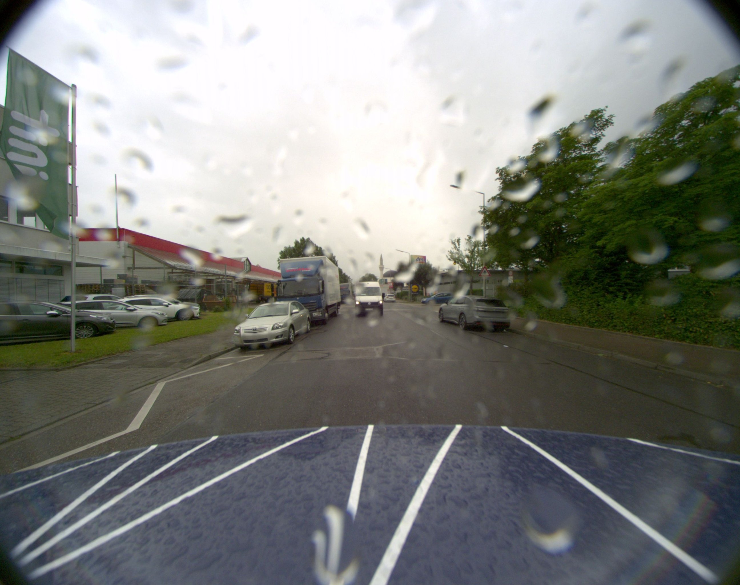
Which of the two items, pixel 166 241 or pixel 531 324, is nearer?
pixel 531 324

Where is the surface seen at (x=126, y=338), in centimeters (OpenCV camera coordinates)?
(-939, 163, 995)

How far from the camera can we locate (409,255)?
4489 cm

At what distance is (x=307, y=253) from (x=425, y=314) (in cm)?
2630

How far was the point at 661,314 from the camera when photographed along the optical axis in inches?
299

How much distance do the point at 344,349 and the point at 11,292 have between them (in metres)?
21.3

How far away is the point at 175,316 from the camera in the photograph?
1518 cm

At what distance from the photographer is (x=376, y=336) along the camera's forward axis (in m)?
10.3

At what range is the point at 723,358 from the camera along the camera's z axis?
614cm

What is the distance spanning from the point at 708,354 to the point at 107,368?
14831mm

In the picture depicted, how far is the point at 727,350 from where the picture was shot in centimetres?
618

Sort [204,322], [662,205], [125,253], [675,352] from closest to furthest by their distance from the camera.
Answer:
[675,352]
[662,205]
[204,322]
[125,253]

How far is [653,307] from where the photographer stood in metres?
8.00

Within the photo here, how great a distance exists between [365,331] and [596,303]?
29.4 feet

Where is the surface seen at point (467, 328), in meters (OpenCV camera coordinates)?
(4.05, 1.41, 11.02)

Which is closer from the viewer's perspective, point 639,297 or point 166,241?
point 639,297

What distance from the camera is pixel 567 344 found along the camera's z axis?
27.2 feet

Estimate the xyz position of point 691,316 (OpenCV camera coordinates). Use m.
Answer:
(8.36, 0.55, 6.79)

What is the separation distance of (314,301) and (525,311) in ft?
36.7

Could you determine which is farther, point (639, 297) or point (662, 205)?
point (639, 297)

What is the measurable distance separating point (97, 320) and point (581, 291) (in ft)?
61.9

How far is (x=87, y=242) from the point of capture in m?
28.1

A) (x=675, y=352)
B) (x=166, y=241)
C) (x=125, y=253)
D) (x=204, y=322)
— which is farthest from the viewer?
(x=166, y=241)
